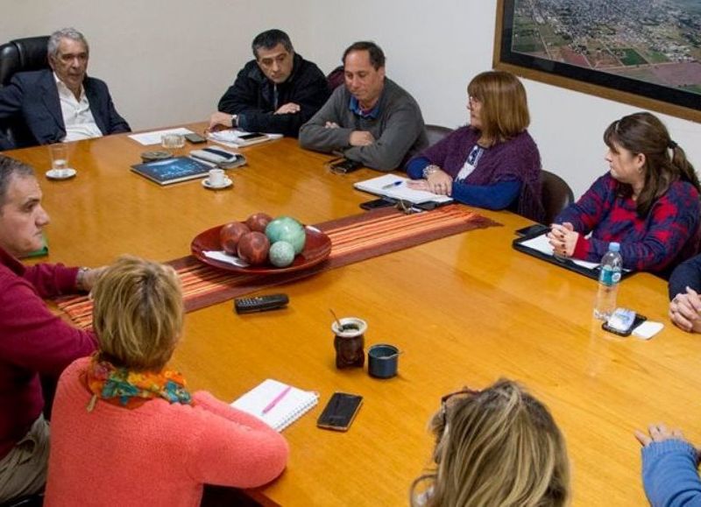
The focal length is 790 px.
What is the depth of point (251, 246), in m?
2.256
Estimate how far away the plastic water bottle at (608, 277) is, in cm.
214.6
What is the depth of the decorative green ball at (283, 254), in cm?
224.8
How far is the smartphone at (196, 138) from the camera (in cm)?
365.0
